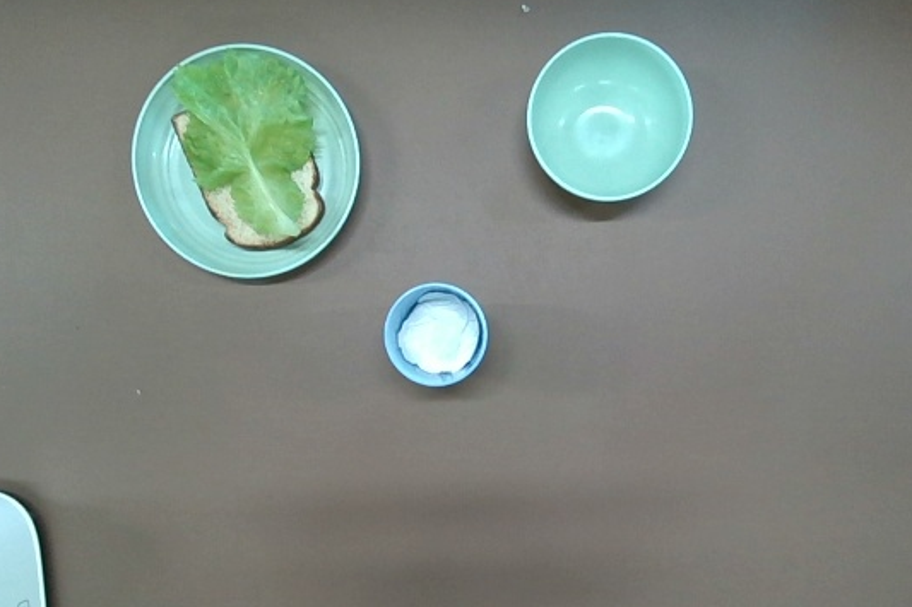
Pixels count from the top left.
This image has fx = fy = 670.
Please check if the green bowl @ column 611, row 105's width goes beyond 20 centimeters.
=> No.
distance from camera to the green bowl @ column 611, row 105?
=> Around 0.576 meters.
